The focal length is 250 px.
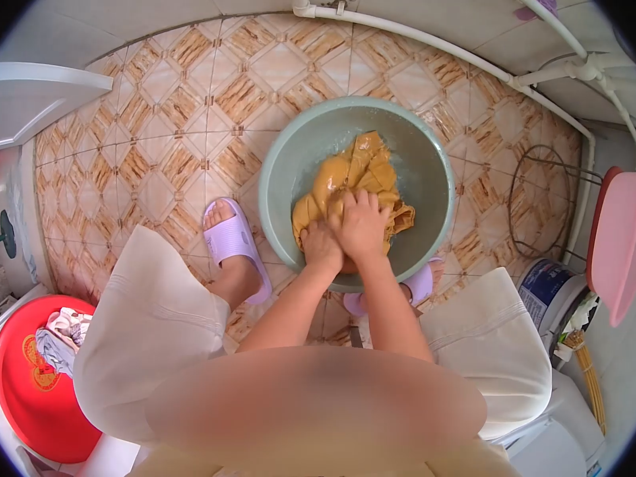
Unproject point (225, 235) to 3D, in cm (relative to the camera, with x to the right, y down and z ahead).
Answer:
(-19.3, -0.8, 48.7)

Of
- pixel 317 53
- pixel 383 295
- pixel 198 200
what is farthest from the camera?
pixel 198 200

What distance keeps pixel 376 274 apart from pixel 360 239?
6.5 cm

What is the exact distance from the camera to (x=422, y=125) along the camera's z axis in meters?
0.35

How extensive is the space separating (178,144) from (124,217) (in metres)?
0.27

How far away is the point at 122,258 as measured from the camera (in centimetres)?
21.1

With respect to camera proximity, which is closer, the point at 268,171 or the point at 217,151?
the point at 268,171

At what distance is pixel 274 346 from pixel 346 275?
0.22m

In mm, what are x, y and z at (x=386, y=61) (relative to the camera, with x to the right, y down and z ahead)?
(150, -387, 416)

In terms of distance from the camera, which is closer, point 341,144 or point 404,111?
point 404,111

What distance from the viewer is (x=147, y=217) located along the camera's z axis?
528 millimetres

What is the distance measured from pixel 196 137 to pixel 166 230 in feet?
0.82

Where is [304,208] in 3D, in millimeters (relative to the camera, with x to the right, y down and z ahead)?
(-26, -58, 477)

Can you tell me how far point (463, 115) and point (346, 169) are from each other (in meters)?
0.33

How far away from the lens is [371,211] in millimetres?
420

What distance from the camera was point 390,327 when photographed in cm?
31.7

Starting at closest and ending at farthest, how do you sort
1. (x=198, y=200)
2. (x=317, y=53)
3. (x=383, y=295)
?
1. (x=383, y=295)
2. (x=317, y=53)
3. (x=198, y=200)

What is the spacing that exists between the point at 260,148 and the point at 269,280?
12.04 inches

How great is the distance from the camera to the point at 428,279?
53.4 centimetres

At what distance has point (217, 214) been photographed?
0.50 meters

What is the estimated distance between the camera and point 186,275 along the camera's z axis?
30.9 cm

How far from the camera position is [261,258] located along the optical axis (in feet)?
1.85

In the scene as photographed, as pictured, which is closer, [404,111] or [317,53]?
[404,111]
